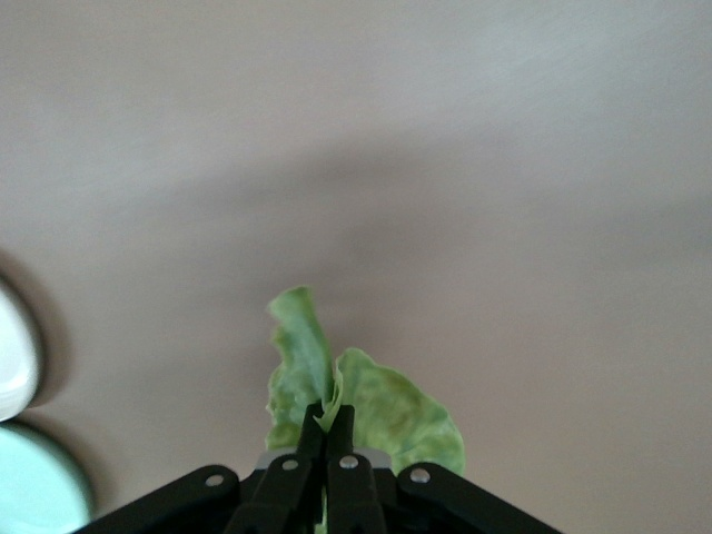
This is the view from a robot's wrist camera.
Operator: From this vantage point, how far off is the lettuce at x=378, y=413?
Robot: 164 mm
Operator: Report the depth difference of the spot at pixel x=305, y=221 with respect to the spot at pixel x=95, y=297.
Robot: -62 mm
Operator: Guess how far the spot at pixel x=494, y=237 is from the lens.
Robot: 321 mm
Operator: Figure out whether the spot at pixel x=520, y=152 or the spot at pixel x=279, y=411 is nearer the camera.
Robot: the spot at pixel x=279, y=411
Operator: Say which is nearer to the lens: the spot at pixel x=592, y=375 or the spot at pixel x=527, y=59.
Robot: the spot at pixel x=527, y=59
